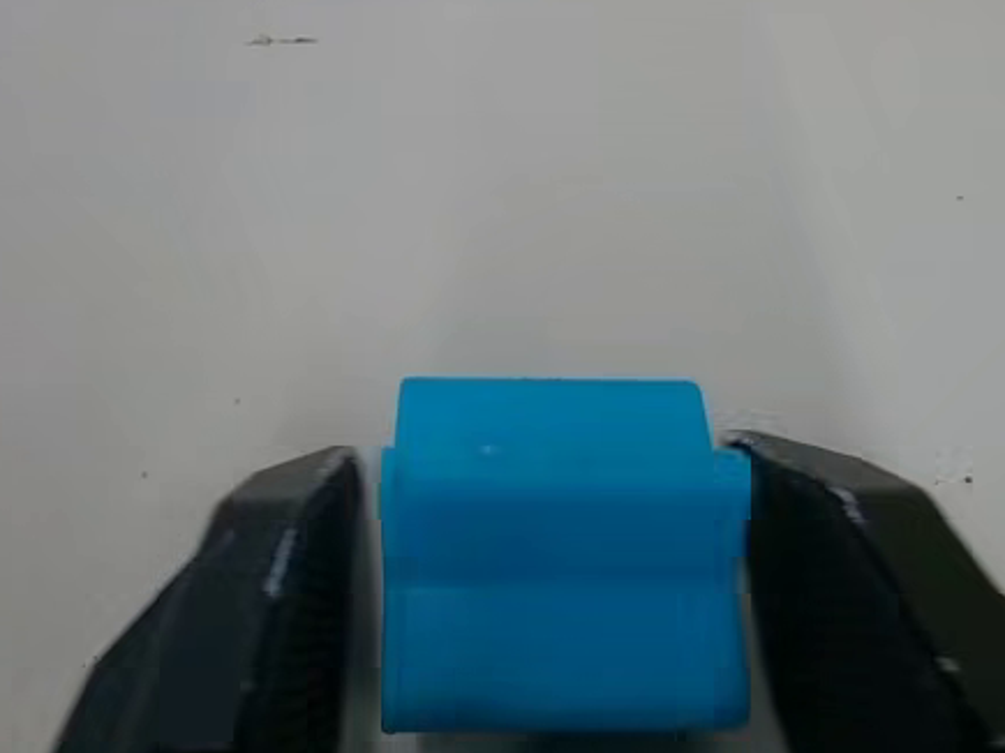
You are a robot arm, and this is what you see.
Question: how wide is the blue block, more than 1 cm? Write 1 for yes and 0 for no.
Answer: 1

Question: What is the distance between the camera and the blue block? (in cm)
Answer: ~7.8 cm

